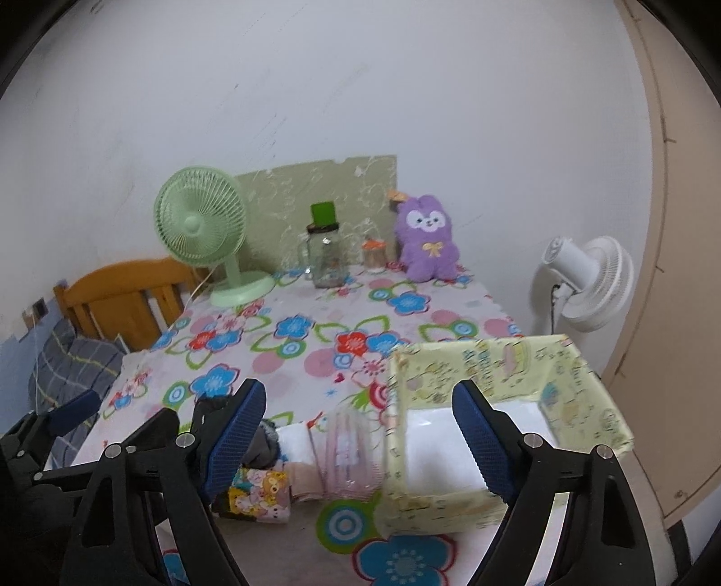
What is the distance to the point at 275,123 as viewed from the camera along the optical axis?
55.2cm

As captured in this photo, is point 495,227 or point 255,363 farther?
point 495,227

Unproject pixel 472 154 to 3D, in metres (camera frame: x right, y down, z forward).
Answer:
(0.295, -0.399, 0.592)

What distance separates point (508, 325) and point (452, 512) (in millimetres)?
378

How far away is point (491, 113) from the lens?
53.0 cm

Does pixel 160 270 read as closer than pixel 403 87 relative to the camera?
No

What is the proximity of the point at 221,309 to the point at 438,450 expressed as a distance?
1.749 feet

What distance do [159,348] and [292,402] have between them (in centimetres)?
34.8

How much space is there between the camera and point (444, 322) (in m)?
0.46

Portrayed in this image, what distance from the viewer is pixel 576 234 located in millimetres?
679

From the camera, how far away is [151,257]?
0.70 meters

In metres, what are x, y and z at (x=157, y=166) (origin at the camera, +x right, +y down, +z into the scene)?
(-0.583, -0.415, 0.567)

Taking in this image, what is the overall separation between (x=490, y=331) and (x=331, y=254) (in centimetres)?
35.3

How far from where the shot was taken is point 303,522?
19.3 centimetres

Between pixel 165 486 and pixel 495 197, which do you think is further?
pixel 495 197

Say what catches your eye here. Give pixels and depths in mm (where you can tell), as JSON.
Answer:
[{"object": "white floor fan", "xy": [586, 282], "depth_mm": 550}, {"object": "clear pink pouch", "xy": [349, 449]}, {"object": "yellow printed box", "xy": [505, 383], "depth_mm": 259}]

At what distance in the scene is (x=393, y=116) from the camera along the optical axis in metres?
0.55

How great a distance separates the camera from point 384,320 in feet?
1.58
